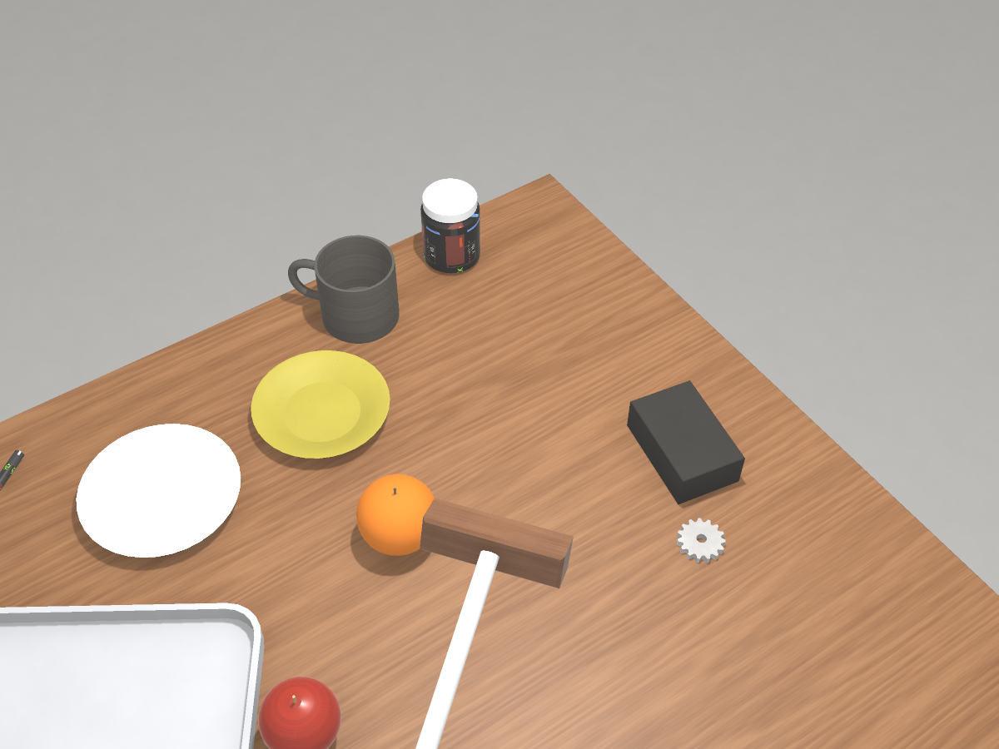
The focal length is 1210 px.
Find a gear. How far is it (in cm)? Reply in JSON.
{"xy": [698, 548], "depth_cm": 116.2}
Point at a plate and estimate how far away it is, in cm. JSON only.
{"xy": [320, 404], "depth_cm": 127.7}
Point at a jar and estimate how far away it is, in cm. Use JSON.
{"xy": [450, 225], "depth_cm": 134.6}
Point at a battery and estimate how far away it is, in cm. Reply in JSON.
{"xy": [10, 467], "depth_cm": 121.5}
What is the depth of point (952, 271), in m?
2.73
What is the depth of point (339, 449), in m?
1.22
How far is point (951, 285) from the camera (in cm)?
270.8
